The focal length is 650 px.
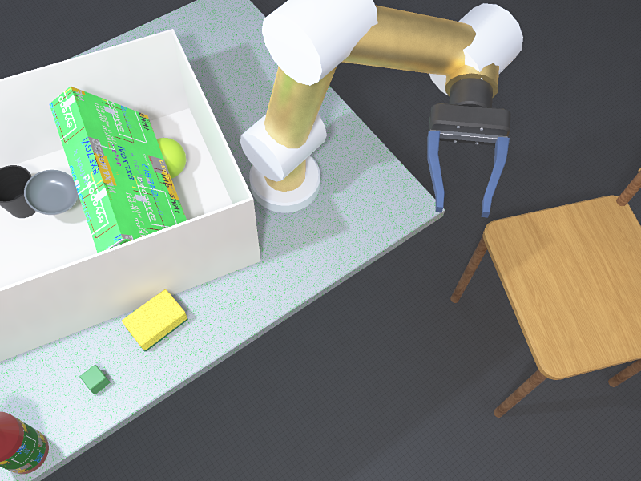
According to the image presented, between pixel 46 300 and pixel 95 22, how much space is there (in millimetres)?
1972

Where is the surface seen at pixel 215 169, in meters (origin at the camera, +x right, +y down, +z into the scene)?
(-0.211, -0.143, 1.309)

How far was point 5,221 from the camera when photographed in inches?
48.79

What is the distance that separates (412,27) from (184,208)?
0.58 metres

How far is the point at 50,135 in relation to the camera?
1278mm

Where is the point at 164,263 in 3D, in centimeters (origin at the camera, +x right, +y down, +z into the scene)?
(-25.8, 3.8, 107.3)

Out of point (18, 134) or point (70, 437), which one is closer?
point (70, 437)

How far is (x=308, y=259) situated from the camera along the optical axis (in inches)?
48.15

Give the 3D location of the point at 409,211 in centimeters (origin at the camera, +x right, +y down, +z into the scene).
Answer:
(17.4, -5.8, 127.9)

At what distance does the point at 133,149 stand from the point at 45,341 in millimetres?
367

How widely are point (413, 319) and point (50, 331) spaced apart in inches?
48.76

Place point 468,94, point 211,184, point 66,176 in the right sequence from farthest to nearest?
point 211,184
point 66,176
point 468,94

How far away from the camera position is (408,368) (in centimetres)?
200.3

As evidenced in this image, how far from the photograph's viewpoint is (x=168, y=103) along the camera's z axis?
4.400 ft

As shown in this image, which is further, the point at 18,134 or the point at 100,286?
the point at 18,134

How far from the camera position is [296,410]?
76.05 inches

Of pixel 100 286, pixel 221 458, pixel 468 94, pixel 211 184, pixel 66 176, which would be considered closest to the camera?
pixel 468 94

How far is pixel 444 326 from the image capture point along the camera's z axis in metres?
2.07

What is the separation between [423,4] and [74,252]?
6.747 feet

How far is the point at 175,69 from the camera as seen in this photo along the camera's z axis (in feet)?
4.17

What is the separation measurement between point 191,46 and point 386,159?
52.3 cm

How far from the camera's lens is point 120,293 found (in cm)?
109.6
